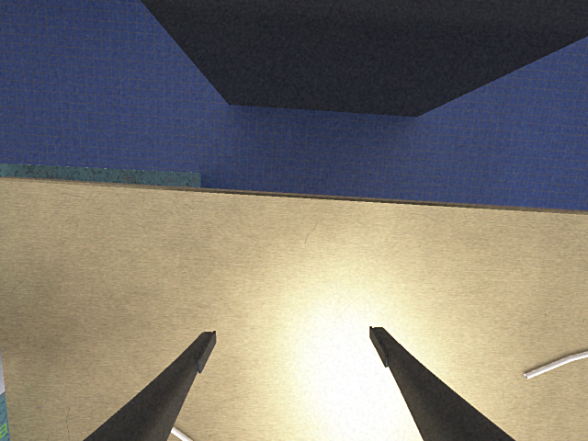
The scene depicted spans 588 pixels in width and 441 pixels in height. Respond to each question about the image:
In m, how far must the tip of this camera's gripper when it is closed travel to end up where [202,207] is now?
0.132

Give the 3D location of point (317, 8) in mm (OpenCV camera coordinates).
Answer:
(38, -340, 449)

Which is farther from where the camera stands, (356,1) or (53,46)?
(53,46)

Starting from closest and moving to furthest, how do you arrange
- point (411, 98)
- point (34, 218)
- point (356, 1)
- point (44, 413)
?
point (34, 218) < point (44, 413) < point (356, 1) < point (411, 98)

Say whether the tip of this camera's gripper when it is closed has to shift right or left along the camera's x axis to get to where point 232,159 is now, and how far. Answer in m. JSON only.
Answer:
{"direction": "left", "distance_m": 0.249}

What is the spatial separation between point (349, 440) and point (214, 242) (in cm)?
22.9

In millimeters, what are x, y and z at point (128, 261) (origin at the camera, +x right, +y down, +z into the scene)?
(-141, 35, 238)

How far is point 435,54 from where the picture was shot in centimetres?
58.2

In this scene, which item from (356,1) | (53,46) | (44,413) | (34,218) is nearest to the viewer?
(34,218)

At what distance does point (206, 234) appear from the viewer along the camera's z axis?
0.771ft

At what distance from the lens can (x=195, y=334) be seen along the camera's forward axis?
24.9 cm

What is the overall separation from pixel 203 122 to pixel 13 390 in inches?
40.41

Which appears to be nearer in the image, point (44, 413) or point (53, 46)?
point (44, 413)

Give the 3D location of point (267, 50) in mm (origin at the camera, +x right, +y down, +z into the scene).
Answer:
(-57, -371, 612)

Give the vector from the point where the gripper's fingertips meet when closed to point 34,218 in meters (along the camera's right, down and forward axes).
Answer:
(-0.214, -0.063, 0.081)

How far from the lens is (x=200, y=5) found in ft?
1.503

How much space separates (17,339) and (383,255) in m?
0.330

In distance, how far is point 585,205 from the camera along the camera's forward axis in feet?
3.902

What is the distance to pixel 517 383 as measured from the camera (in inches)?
10.25

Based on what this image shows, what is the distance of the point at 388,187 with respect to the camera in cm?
116.7

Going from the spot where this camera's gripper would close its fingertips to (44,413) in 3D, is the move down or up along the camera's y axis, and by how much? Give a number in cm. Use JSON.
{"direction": "down", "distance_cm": 11.8}

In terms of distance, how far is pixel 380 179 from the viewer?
1.161 metres

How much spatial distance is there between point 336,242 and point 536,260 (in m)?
0.174

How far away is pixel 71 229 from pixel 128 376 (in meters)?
0.140

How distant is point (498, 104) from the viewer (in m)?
1.122

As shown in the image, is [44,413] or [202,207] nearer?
[202,207]

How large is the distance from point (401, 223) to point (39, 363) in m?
0.344
